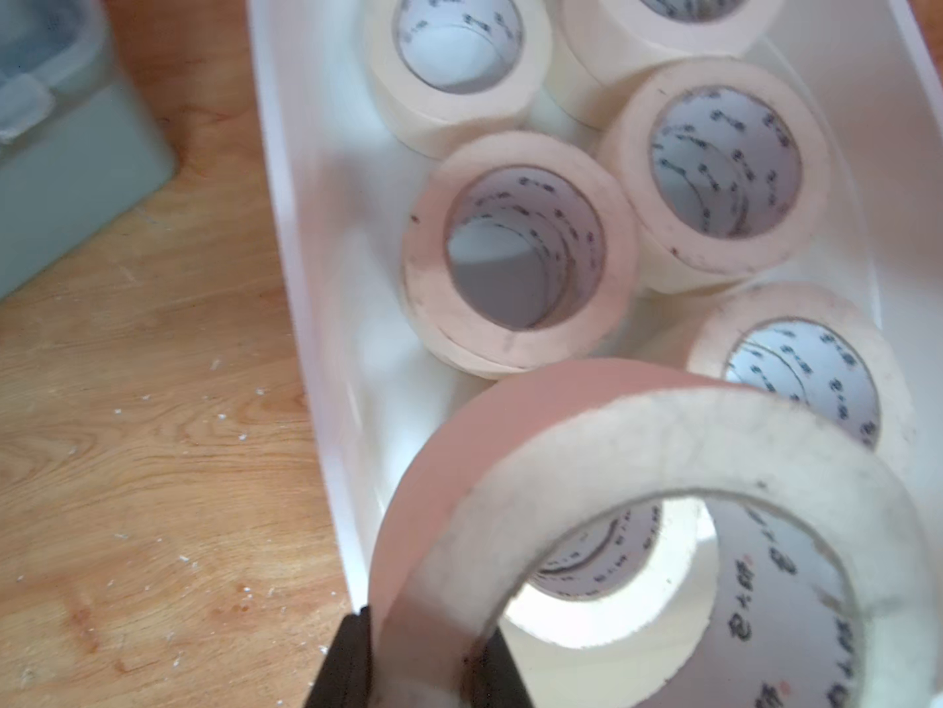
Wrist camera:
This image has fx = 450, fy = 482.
From this photo, how wide is the cream tape roll at [714, 150], in centimeters? Use a full sentence. -> Measured across, the cream tape roll at [714, 150] comes to 10.8 cm.
